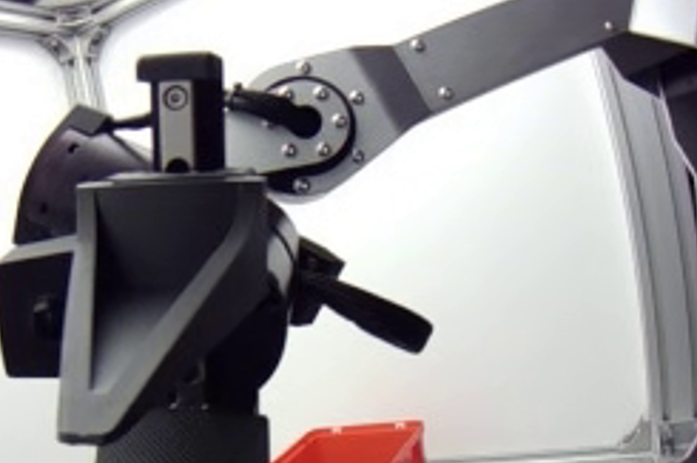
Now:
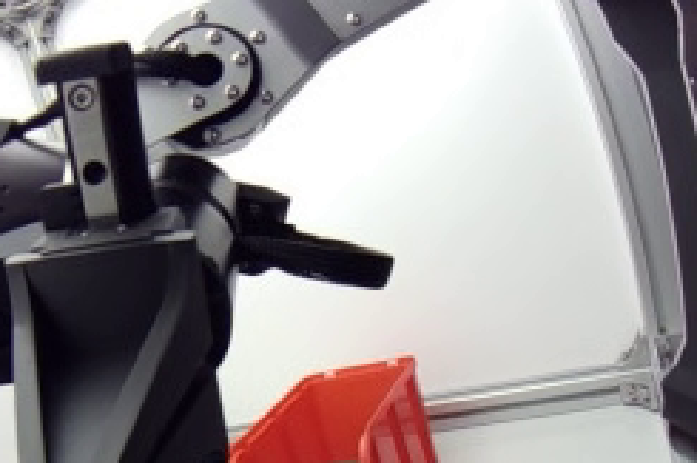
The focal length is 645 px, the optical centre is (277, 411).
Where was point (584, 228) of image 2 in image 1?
[601, 312]
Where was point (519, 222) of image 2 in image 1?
[538, 300]
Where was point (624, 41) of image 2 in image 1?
[684, 142]
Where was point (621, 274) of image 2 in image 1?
[632, 359]
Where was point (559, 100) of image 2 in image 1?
[591, 184]
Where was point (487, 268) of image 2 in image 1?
[503, 341]
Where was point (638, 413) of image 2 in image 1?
out of view
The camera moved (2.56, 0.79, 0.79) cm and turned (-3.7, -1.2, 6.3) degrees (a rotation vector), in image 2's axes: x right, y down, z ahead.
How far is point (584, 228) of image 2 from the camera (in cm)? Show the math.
Same point in image 1: (601, 312)
Lens distortion: too large to triangulate
Estimated depth ≈ 65.9 cm
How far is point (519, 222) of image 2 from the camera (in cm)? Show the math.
Same point in image 1: (538, 300)
Lens distortion: too large to triangulate
Estimated depth ≈ 68.9 cm
